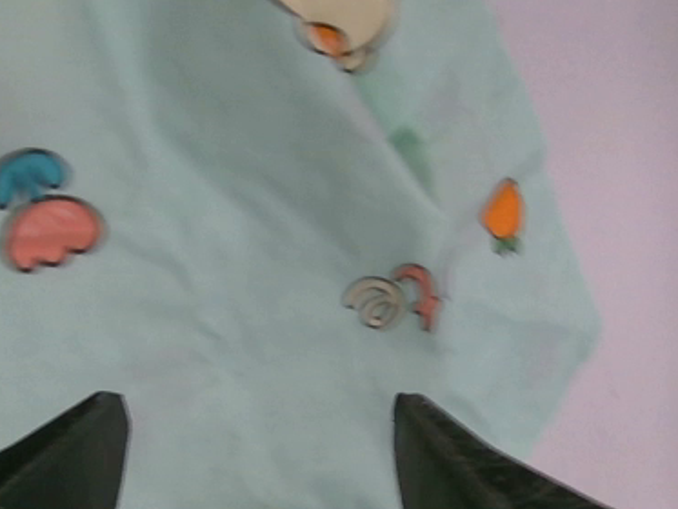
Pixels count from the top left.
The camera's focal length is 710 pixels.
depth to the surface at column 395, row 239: 32.0 cm
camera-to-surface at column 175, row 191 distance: 24.5 cm
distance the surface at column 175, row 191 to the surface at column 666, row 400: 42.1 cm
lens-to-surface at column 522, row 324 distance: 39.2 cm
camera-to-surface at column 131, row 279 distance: 23.3 cm
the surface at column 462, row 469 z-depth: 9.8 cm
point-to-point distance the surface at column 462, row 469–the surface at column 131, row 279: 16.2 cm
